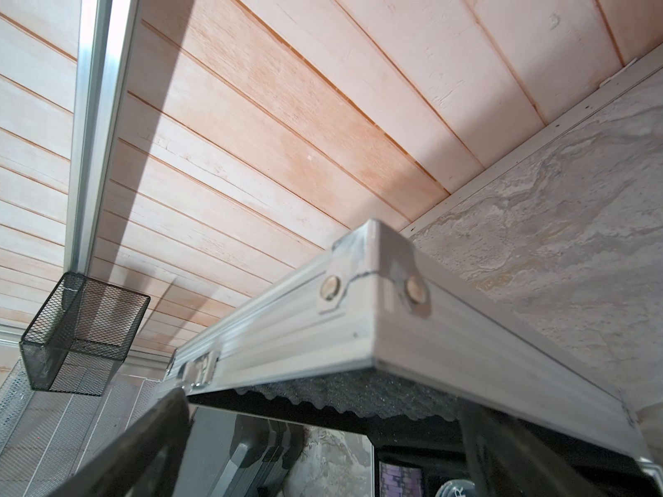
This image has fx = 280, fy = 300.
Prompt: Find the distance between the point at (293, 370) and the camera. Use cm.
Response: I'd say 6.6 cm.

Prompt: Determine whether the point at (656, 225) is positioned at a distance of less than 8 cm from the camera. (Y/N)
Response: N

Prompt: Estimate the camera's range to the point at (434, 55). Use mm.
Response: Estimated at 258 mm.

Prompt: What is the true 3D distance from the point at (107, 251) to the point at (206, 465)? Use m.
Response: Straight line: 0.369 m.

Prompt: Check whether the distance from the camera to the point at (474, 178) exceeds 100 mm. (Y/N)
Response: Y

